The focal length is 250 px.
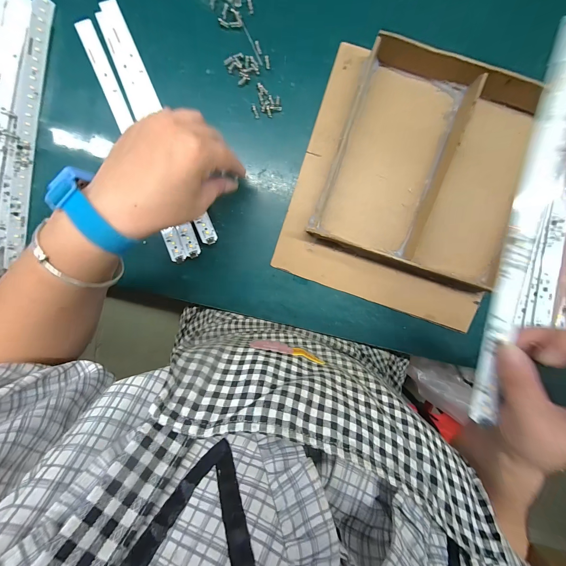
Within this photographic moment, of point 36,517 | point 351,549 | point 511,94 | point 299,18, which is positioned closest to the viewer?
point 36,517

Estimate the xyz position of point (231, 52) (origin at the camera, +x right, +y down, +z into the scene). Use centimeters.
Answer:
(-5.8, -25.8, 28.4)

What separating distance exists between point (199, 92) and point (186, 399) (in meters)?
0.323

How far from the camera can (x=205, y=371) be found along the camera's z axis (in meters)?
0.187

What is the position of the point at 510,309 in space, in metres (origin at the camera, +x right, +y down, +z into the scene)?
(0.172, 0.020, 0.191)

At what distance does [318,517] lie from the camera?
0.412 ft

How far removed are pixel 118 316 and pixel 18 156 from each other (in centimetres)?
101.6

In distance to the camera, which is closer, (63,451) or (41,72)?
(63,451)

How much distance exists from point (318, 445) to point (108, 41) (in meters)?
0.454

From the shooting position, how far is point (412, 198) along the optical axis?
29.4 centimetres

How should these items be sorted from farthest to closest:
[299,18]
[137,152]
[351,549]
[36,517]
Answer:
[299,18], [137,152], [351,549], [36,517]

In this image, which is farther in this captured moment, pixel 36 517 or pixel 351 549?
pixel 351 549

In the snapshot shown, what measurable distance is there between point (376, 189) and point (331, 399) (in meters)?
0.234

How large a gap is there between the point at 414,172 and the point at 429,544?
1.056 feet

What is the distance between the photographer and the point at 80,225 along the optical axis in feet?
0.587

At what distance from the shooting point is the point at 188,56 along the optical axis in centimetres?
28.7

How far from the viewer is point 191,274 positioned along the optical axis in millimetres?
313

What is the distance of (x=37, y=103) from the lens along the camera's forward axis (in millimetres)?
295

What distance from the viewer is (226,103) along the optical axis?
291mm

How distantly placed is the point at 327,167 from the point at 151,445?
0.978 ft

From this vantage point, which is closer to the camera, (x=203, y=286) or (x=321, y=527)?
(x=321, y=527)

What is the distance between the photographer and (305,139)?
29.2 cm

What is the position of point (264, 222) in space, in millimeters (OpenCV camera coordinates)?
(-22, -74, 308)
